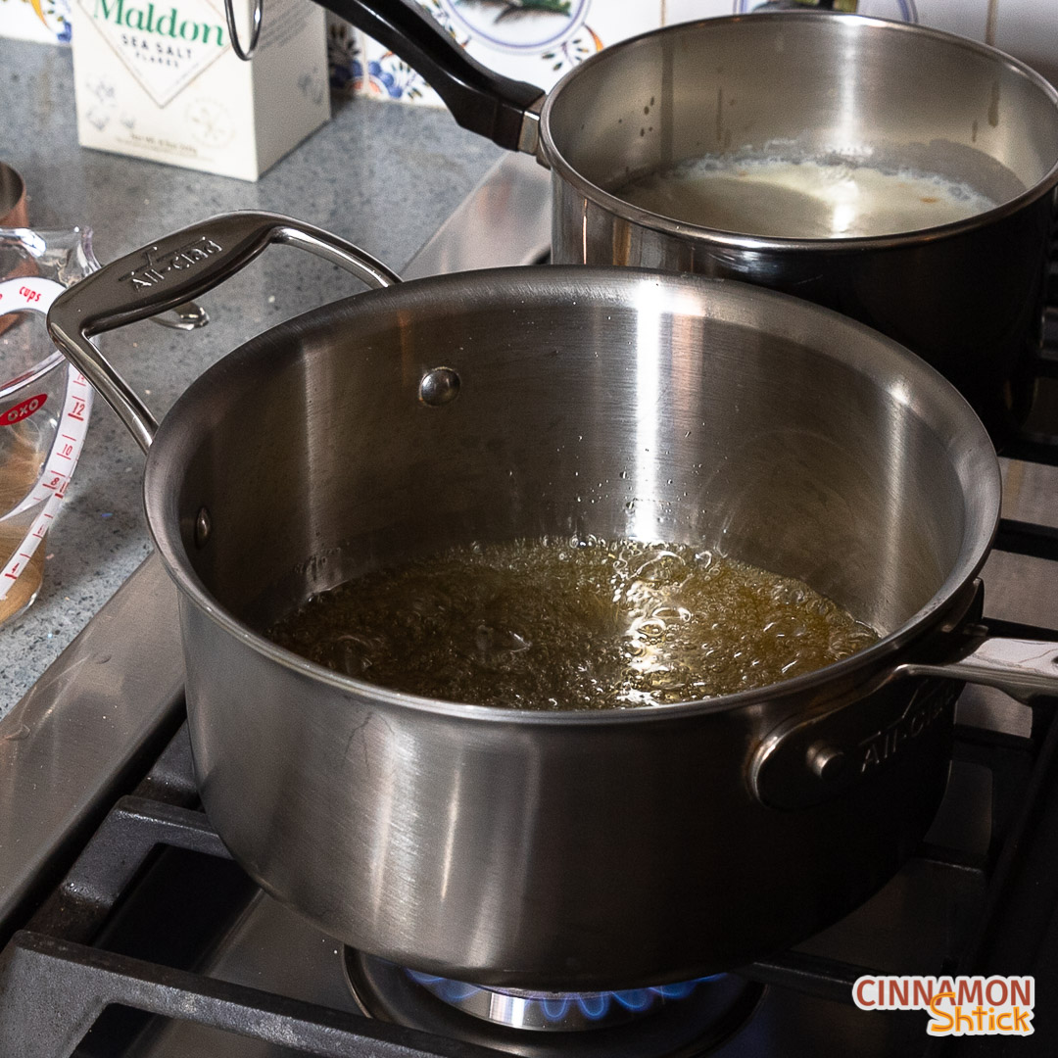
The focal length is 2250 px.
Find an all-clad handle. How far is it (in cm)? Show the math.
Location: (174, 288)
Edges: (57, 345), (317, 227)
Size in the image = √((317 - 57)² + (345 - 227)²) = 286 px
Physical size ≈ 8.1 cm
Distance = focal length · physical size / size in the image = 2250 · 8.1 / 286 = 63.7 cm
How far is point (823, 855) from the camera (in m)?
0.565
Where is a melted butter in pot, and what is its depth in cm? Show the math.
Location: (572, 626)
Edges: (272, 631), (873, 631)
Size in the image = 873 - 272 = 601 px
Physical size ≈ 18.9 cm
Distance = focal length · physical size / size in the image = 2250 · 18.9 / 601 = 70.8 cm
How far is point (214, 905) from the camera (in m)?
0.665
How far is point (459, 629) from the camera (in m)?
0.704
